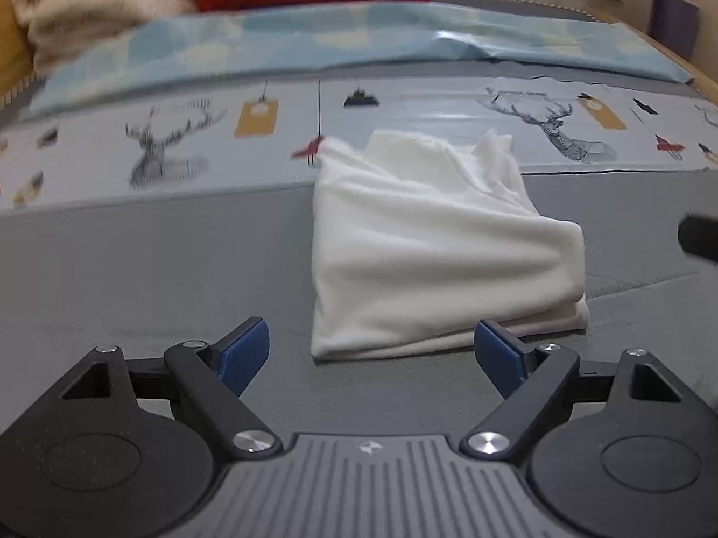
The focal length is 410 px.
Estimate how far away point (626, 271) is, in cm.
37.5
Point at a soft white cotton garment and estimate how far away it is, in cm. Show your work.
Position in the image: (431, 238)
Edges: (312, 245), (583, 241)
Span in the image = √((583 - 312)² + (245 - 241)²) = 271 px
Real span ≈ 22.7 cm
Depth = focal length · real span / span in the image = 410 · 22.7 / 271 = 34.3 cm
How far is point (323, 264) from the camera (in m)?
0.324
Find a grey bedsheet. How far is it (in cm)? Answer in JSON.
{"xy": [141, 277], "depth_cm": 36.1}
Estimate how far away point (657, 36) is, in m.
1.160
